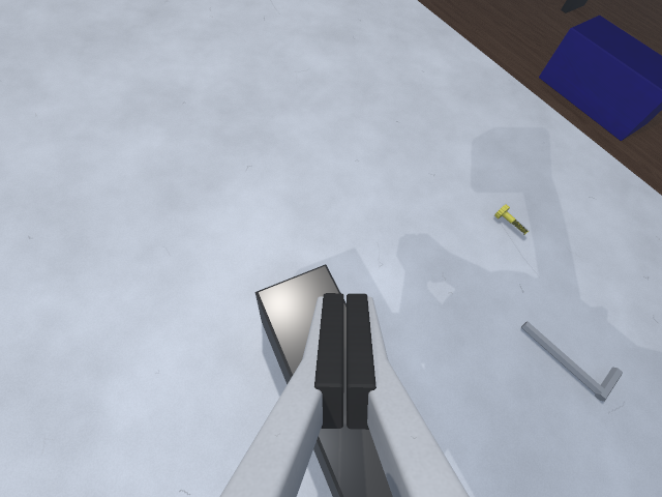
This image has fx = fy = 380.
Camera-to-bolt at (510, 218) range, in centimeters? 28.9 centimeters
Camera-to-hex key at (573, 368) range, in centimeters? 24.0 centimeters
Camera-to-spot at (72, 260) range, in centimeters? 25.0 centimeters
Camera-to-spot at (309, 154) range, in centimeters? 31.2 centimeters
